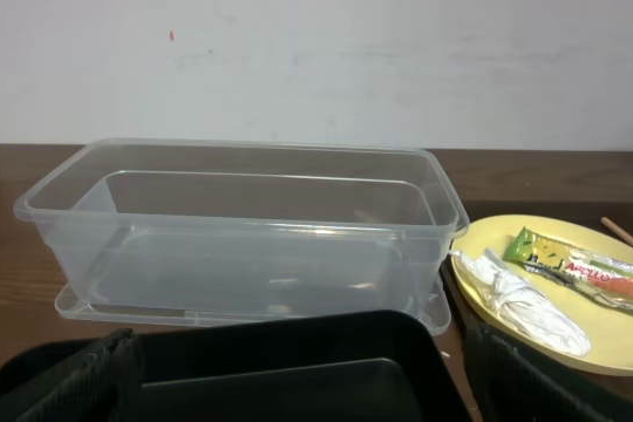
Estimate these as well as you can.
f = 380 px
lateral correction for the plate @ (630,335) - right
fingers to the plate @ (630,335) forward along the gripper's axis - 147 mm
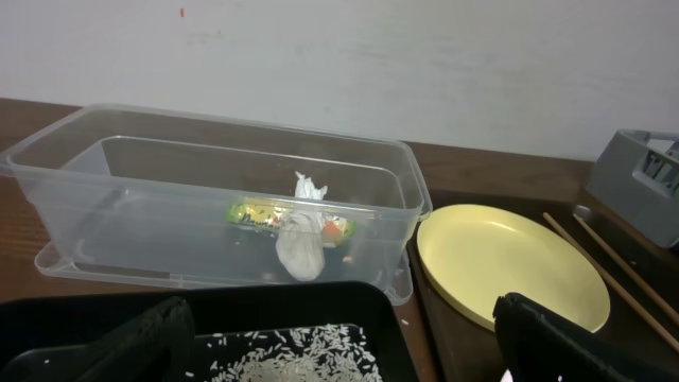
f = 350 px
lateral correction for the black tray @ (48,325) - left
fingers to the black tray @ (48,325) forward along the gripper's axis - 93 mm
